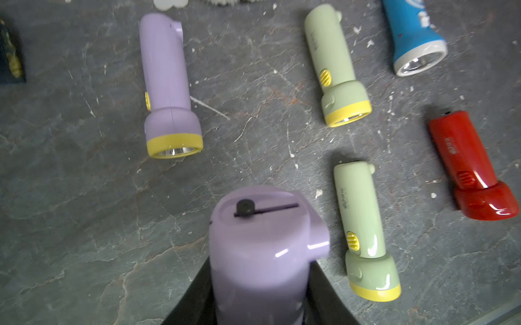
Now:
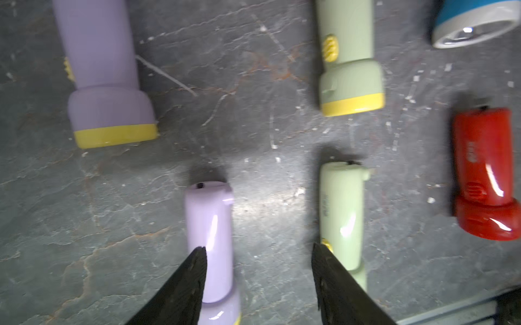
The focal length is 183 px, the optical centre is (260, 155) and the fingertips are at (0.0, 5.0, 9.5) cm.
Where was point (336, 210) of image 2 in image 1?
[354, 200]
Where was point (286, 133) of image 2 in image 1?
[300, 143]
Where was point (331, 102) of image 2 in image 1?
[332, 112]
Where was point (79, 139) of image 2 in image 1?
[149, 146]
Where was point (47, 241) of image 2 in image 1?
[92, 258]
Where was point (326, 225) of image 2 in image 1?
[348, 217]
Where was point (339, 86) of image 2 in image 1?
[336, 99]
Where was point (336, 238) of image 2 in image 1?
[360, 228]
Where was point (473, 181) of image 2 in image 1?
[461, 170]
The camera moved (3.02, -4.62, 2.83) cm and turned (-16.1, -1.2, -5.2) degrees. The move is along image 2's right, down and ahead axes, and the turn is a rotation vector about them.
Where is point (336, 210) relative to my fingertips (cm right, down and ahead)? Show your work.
In image 1: (354, 200)
Lens distortion: small
Without the rotation = (354, 200) rotated by (16.1, 1.2, 5.2) degrees = (353, 156)
Shift in y = 156 - 210 = -54 px
Pixels from centre = 156 - 155 = 1 px
Depth = (focal length · move down - pixels from centre · move ahead) / shift = (183 · (-4.62) - 1 · 2.83) / (-54) = (-845.46 - 2.83) / (-54) = -848.29 / (-54) = 15.7 cm
Right of the camera ≈ 6.6 cm
Down from the camera ≈ 4.5 cm
From the fingertips = (right, down, depth) - fingertips = (6.6, 4.5, 15.7) - (0.0, 5.0, 9.5) = (6.6, -0.5, 6.2) cm
Would the fingertips close on that exact spot? no
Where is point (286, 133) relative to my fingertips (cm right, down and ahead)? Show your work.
In image 1: (300, 143)
Lens distortion: small
Without the rotation = (300, 143) rotated by (16.1, 1.2, 5.2) degrees = (310, 93)
Shift in y = 93 - 133 = -40 px
Pixels from centre = 93 - 155 = -62 px
Depth = (focal length · move down - pixels from centre · move ahead) / shift = (183 · (-4.62) - (-62) · 2.83) / (-40) = (-845.46 - (-175.46)) / (-40) = -670 / (-40) = 16.8 cm
Right of the camera = (x - centre x) · depth / focal length = (286 - 260) · 16.8 / 183 = 2.4 cm
Down from the camera = (y - centre y) · depth / focal length = (133 - 155) · 16.8 / 183 = -2.0 cm
From the fingertips = (right, down, depth) - fingertips = (2.4, -2.0, 16.8) - (0.0, 5.0, 9.5) = (2.4, -7.0, 7.3) cm
Would the fingertips close on that exact spot? no
